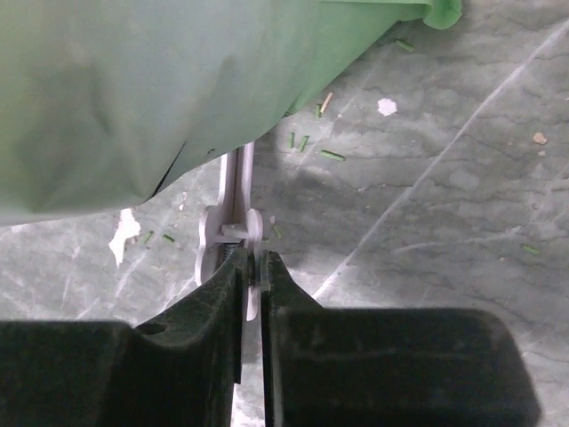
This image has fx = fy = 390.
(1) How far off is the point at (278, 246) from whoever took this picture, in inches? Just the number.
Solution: 7.1
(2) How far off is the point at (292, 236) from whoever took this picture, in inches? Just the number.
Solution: 6.9
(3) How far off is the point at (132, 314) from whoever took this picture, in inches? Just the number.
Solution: 8.8
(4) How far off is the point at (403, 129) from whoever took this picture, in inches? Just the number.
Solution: 5.8
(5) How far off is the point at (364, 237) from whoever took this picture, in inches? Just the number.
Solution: 6.5
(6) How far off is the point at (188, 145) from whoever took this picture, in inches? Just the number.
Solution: 4.4
